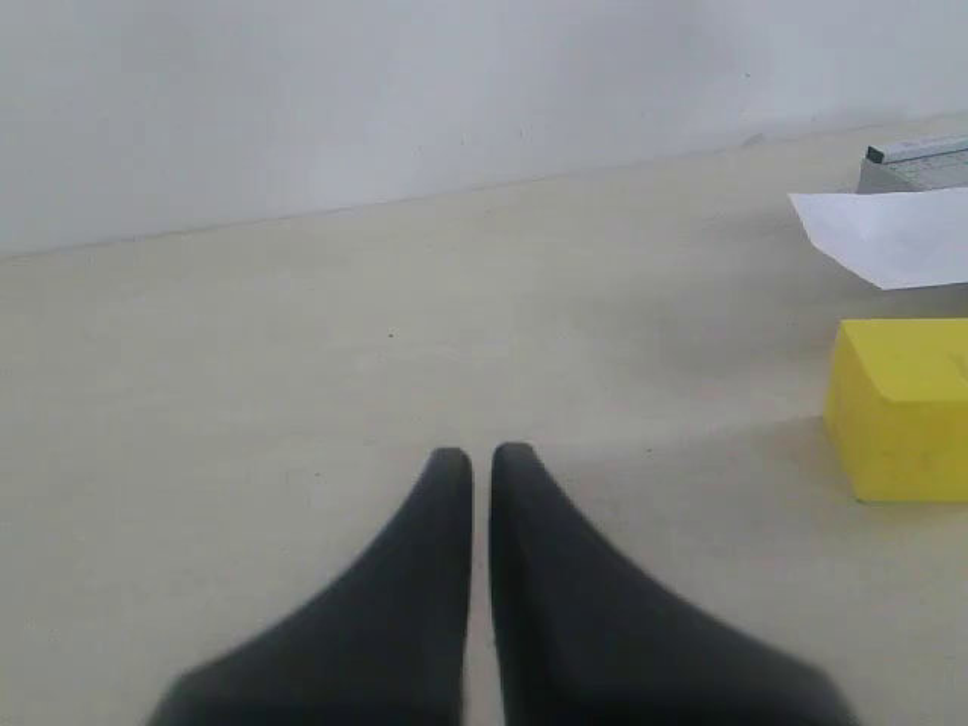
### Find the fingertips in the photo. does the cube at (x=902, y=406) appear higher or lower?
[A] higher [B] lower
[A]

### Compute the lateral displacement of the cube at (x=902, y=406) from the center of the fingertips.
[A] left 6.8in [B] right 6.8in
[B]

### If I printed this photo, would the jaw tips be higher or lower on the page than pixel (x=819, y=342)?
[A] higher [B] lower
[B]

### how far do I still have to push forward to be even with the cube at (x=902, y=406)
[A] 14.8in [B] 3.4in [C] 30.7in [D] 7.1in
[D]

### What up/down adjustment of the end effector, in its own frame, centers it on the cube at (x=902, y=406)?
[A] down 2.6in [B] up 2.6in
[A]

